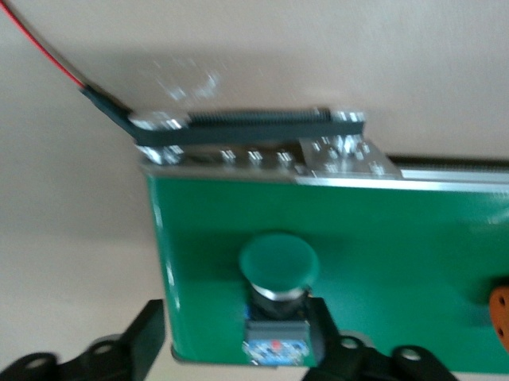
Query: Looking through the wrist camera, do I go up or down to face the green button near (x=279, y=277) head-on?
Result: up
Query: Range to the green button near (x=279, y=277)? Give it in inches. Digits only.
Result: 6.4
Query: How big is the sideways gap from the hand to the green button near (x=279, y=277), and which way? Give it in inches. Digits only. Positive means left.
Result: -0.9
